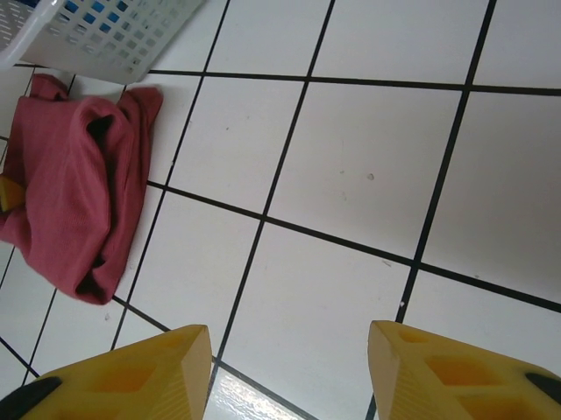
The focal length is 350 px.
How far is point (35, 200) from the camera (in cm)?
33.4
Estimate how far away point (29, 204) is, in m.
0.336
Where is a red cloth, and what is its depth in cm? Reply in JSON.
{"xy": [79, 153], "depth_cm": 29.0}
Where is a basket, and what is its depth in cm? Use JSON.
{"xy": [106, 39], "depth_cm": 26.2}
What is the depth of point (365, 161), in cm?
20.7
